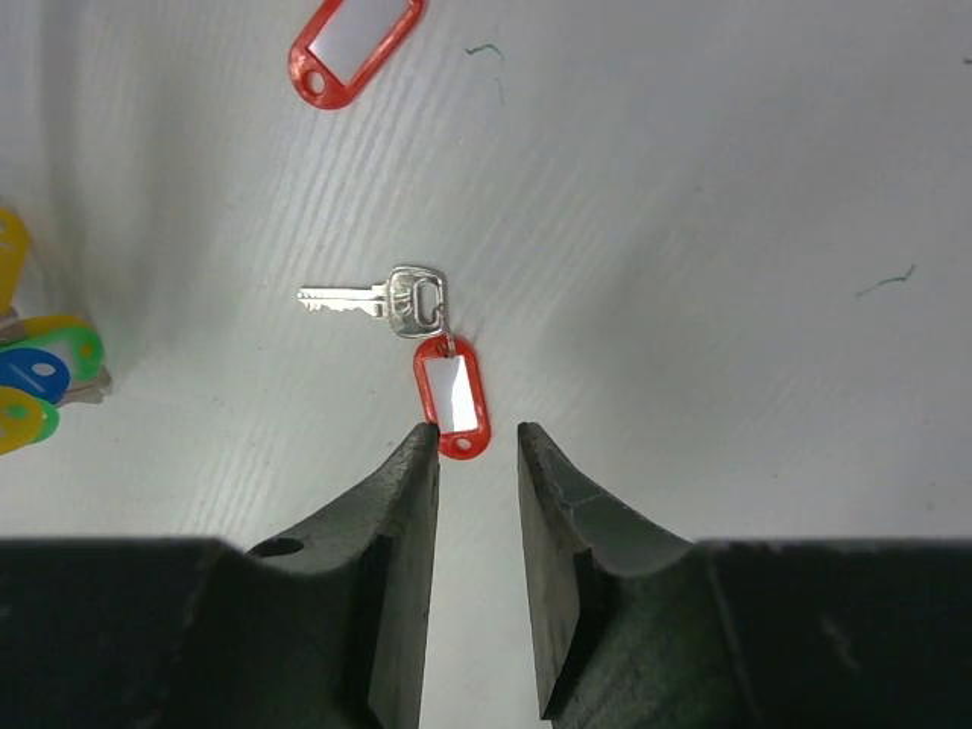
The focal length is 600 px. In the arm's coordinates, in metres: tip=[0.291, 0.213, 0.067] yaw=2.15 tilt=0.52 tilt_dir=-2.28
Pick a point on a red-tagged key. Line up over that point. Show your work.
Red-tagged key: at (450, 386)
Where the gripper would land: (505, 352)
Error right in the picture ≈ -0.020 m
Error up in the picture ≈ -0.014 m
Picture right, in the arm's axes = (cos(yaw), sin(yaw)) = (cos(2.15), sin(2.15)) = (-0.547, 0.837)
Picture up, in the arm's axes = (-sin(yaw), cos(yaw)) = (-0.837, -0.547)
Move = error right * picture right + error up * picture up = -0.020 * (-0.547, 0.837) + (-0.014) * (-0.837, -0.547) = (0.023, -0.009) m
Goal = tip + move = (0.291, 0.213) + (0.023, -0.009) = (0.314, 0.204) m
Distance to move = sqrt(0.023^2 + (-0.009)^2) = 0.025 m
Already lined up (within 0.02 m)? 0.025 >= 0.02, so no
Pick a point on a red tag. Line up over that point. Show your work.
Red tag: at (350, 31)
Where the gripper would land: (505, 352)
Error right in the picture ≈ -0.046 m
Error up in the picture ≈ 0.097 m
Picture right, in the arm's axes = (cos(yaw), sin(yaw)) = (cos(2.15), sin(2.15)) = (-0.547, 0.837)
Picture up, in the arm's axes = (-sin(yaw), cos(yaw)) = (-0.837, -0.547)
Move = error right * picture right + error up * picture up = -0.046 * (-0.547, 0.837) + 0.097 * (-0.837, -0.547) = (-0.056, -0.092) m
Goal = tip + move = (0.291, 0.213) + (-0.056, -0.092) = (0.235, 0.121) m
Distance to move = sqrt((-0.056)^2 + (-0.092)^2) = 0.108 m
Already lined up (within 0.02 m)? 0.108 >= 0.02, so no
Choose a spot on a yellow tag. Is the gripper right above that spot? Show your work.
Yellow tag: at (22, 413)
Where the gripper would land: (505, 352)
Error right in the picture ≈ -0.134 m
Error up in the picture ≈ -0.006 m
Picture right, in the arm's axes = (cos(yaw), sin(yaw)) = (cos(2.15), sin(2.15)) = (-0.547, 0.837)
Picture up, in the arm's axes = (-sin(yaw), cos(yaw)) = (-0.837, -0.547)
Move = error right * picture right + error up * picture up = -0.134 * (-0.547, 0.837) + (-0.006) * (-0.837, -0.547) = (0.078, -0.109) m
Goal = tip + move = (0.291, 0.213) + (0.078, -0.109) = (0.369, 0.104) m
Distance to move = sqrt(0.078^2 + (-0.109)^2) = 0.134 m
Lined up (within 0.02 m)? 0.134 >= 0.02, so no
